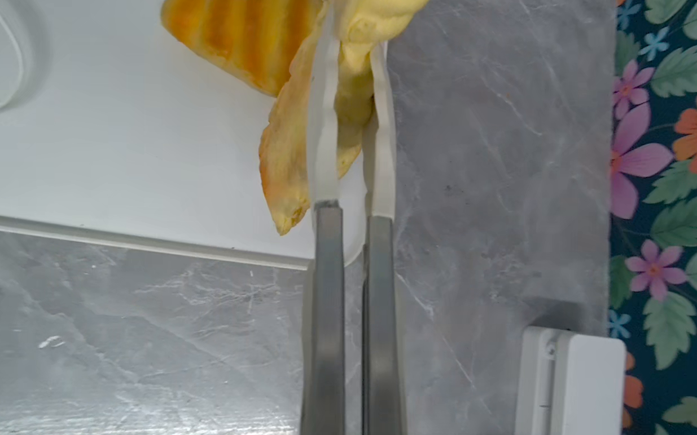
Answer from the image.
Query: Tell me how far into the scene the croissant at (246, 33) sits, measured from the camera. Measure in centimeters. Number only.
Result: 26.9
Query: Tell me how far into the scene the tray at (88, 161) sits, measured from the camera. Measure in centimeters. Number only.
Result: 26.5
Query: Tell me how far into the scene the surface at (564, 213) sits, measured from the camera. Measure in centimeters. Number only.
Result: 39.3
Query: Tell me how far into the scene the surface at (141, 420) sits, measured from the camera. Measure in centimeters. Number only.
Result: 25.5
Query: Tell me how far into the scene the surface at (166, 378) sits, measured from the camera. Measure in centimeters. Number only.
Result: 26.4
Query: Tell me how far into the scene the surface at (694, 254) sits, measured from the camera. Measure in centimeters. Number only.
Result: 38.8
